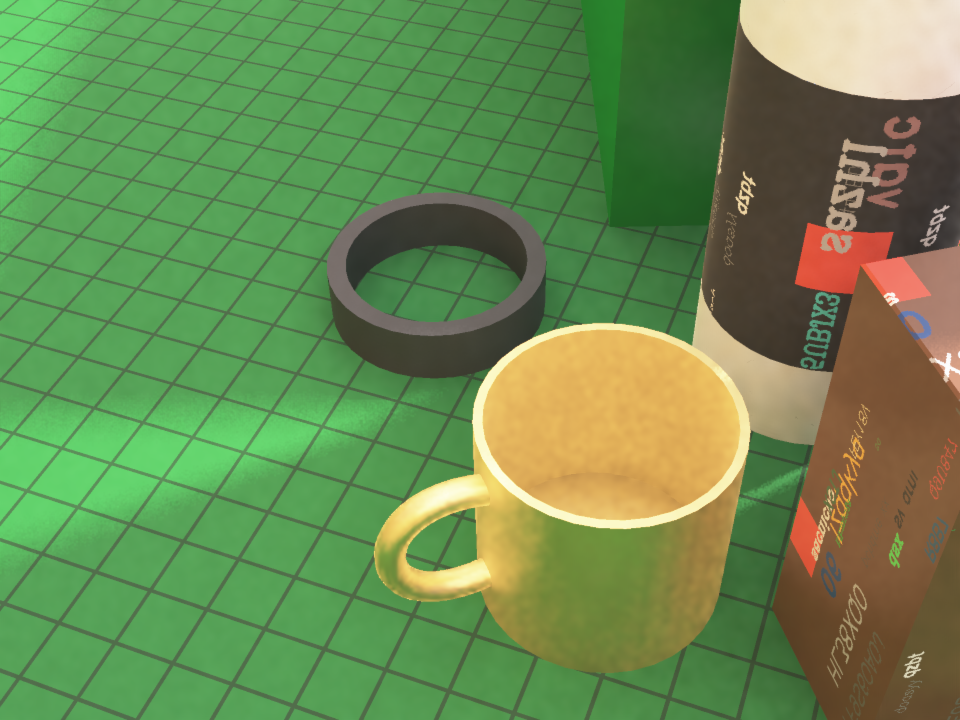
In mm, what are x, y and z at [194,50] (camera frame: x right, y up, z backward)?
(-157, 170, -690)

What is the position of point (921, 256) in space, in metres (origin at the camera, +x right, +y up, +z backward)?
(0.112, 0.026, -0.320)

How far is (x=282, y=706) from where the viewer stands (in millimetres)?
406

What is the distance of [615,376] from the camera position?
43.1 cm

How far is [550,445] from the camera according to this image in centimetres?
45.2

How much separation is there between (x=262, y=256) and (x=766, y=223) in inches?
9.51

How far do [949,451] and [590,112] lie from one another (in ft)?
1.250

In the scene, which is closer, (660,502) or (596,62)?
(660,502)

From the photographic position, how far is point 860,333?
326mm

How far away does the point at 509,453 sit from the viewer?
43.8 cm

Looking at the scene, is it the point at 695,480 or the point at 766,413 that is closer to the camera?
the point at 695,480

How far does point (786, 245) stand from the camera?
421 mm

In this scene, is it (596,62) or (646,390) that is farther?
(596,62)

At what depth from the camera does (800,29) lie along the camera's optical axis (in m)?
0.371

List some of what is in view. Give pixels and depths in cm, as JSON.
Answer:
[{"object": "mug", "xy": [596, 459], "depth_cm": 46.3}]

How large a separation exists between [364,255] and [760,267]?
187mm

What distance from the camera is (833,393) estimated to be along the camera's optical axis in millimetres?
349

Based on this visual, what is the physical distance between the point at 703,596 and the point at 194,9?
483 millimetres
